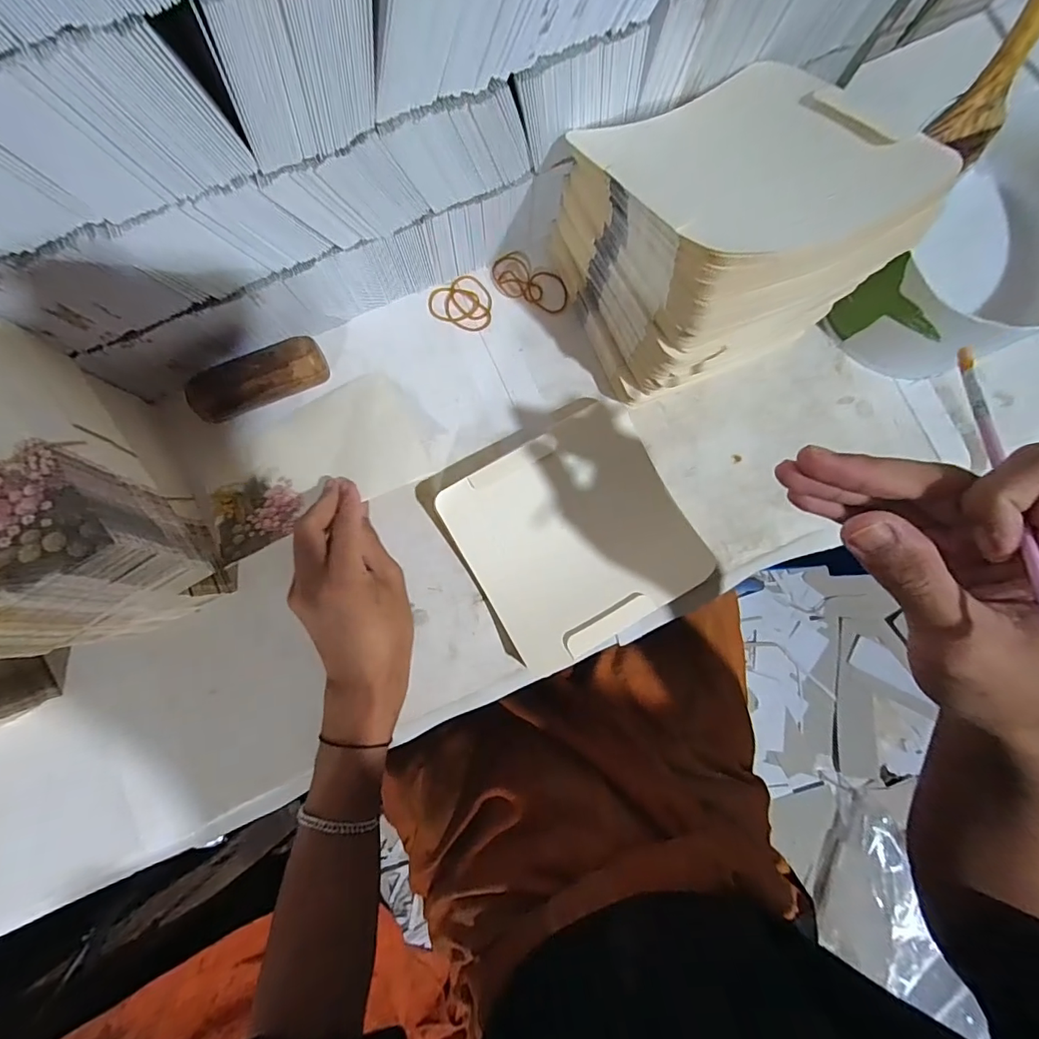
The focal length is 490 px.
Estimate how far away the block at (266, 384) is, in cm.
37.7
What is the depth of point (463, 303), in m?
0.413
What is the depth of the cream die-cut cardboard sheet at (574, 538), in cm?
38.6
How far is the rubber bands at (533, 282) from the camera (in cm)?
42.0
